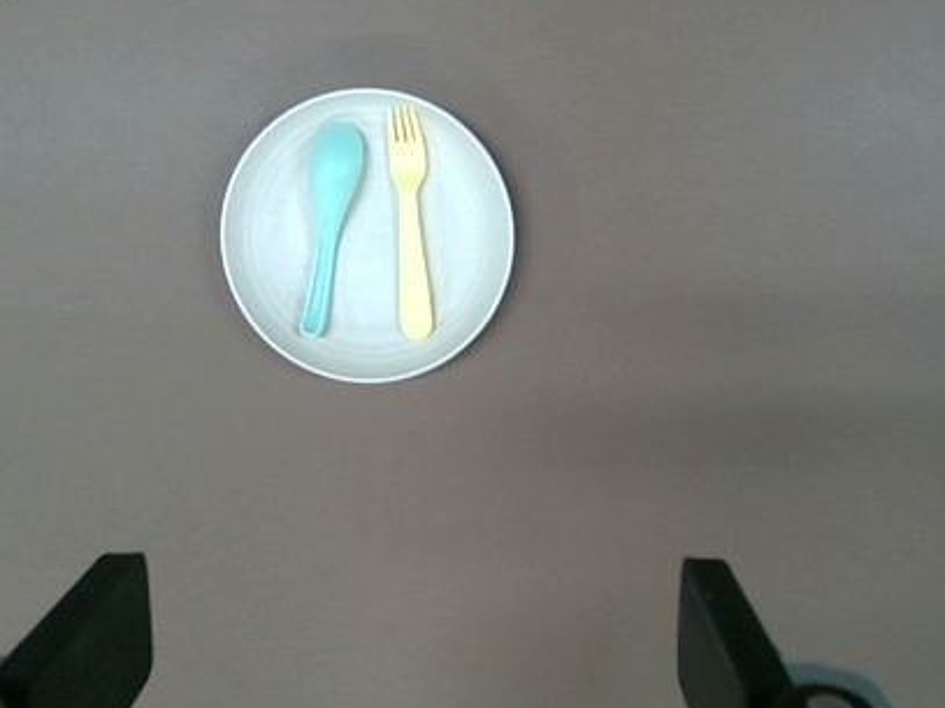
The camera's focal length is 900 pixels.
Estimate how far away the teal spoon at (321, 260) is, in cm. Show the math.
Physical span ≈ 14.8 cm
Edges: (311, 337), (341, 124)
Span in the image = sqrt((341 - 311)^2 + (337 - 124)^2) = 215 px
Depth = focal length * physical span / span in the image = 900 * 14.8 / 215 = 62.0 cm
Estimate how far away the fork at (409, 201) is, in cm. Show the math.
Physical span ≈ 15.9 cm
Edges: (405, 107), (415, 339)
Span in the image = sqrt((415 - 405)^2 + (339 - 107)^2) = 232 px
Depth = focal length * physical span / span in the image = 900 * 15.9 / 232 = 61.7 cm
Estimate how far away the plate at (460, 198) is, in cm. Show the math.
Physical span ≈ 20.0 cm
Edges: (366, 89), (366, 381)
Span in the image = 381 - 89 = 292 px
Depth = focal length * physical span / span in the image = 900 * 20.0 / 292 = 61.6 cm
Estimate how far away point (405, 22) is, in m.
0.611
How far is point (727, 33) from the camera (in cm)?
60.9
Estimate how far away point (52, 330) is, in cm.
63.1
